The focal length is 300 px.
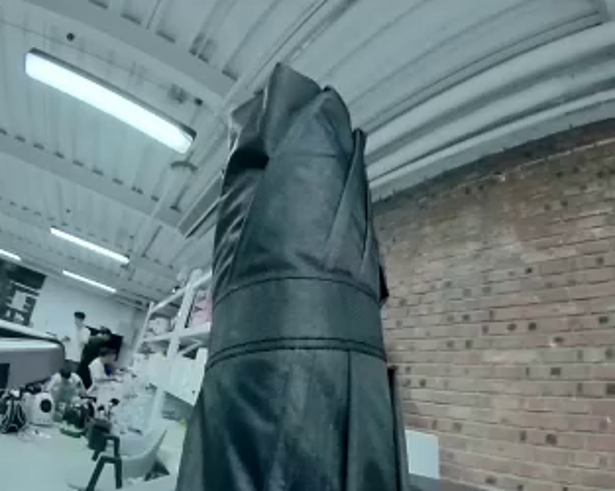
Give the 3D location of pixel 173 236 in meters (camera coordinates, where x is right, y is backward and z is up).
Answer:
(-1.771, -3.841, 0.173)

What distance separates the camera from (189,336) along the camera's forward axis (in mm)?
1849

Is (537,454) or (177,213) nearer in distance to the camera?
(537,454)

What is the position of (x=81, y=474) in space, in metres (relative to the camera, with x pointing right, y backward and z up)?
(-1.145, -0.947, -1.048)

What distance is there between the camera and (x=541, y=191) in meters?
1.17

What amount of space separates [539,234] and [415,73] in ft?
3.56

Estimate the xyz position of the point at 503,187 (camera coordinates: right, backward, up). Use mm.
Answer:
(935, -1332, 321)

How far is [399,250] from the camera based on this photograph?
165.4cm

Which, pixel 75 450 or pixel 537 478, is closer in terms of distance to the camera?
pixel 537 478

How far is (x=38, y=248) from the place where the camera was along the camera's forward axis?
14.229 ft

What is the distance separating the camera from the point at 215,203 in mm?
2504

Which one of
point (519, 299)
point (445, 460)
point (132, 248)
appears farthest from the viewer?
point (132, 248)

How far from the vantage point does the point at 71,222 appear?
394.2 centimetres

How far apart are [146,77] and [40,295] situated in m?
5.11

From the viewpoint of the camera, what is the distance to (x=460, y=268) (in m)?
1.31

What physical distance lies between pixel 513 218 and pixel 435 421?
0.95 metres

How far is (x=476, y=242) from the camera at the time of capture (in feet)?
4.29

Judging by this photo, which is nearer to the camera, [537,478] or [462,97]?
[537,478]

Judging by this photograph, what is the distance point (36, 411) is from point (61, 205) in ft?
8.95

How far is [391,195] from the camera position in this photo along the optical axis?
1.95m

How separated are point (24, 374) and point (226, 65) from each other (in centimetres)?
204.4

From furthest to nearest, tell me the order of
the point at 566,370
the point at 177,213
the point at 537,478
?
the point at 177,213
the point at 566,370
the point at 537,478

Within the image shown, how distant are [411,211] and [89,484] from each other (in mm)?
2242
